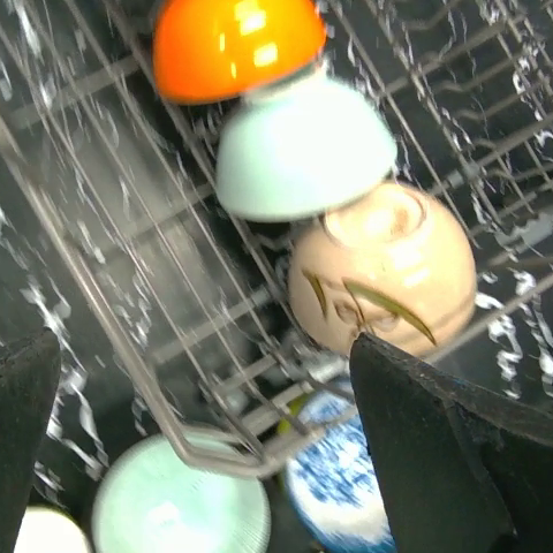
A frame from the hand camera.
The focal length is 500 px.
Let's figure out how wide the mint green bowl seen at (307, 154) is. Reply in plain English.
Close to 75 millimeters.

Tell me how far into the scene the orange bowl seen at (232, 45) sits, measured from the camera. Reply in plain English.
About 290 millimeters from the camera.

Tell me the distance from the viewpoint to the mint green bowl seen at (307, 154). Reply in plain English.
It's about 284 millimeters away.

How long is the mint green bowl seen at (307, 154), measured along its longest visible side? Reply in plain English.
Roughly 108 millimeters.

Between the pale green ribbed bowl seen at (174, 507) and the orange bowl seen at (232, 45), how far is it? Reply in plain English.
Roughly 296 millimeters.

